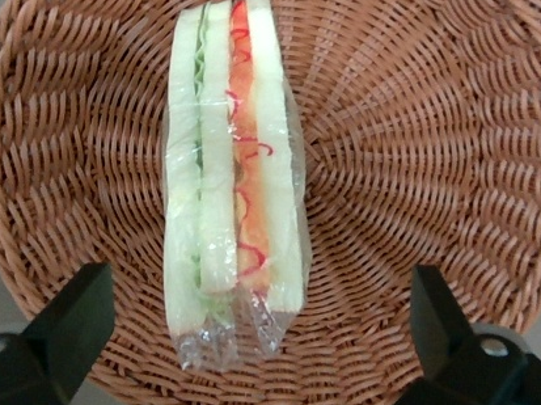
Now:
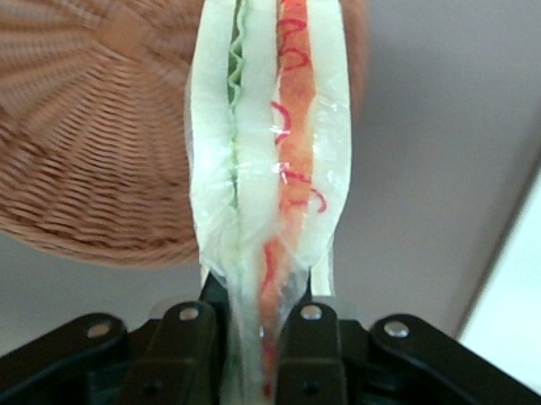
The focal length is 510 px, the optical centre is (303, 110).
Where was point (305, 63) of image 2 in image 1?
moved
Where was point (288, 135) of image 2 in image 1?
moved
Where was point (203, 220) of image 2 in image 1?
moved
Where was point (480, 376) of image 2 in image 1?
on the gripper
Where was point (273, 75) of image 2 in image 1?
moved
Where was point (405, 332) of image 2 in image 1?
on the gripper
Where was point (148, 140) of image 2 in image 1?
hidden
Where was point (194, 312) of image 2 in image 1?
on the gripper
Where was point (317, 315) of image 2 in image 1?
on the gripper
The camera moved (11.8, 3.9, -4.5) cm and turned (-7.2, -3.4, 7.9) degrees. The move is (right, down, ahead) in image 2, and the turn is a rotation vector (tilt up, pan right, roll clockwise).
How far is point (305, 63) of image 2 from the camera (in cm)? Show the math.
In image 1: it moved, so can't triangulate
Estimated depth ≈ 15.8 cm
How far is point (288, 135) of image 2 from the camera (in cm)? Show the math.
In image 1: it moved, so can't triangulate
Estimated depth ≈ 14.7 cm
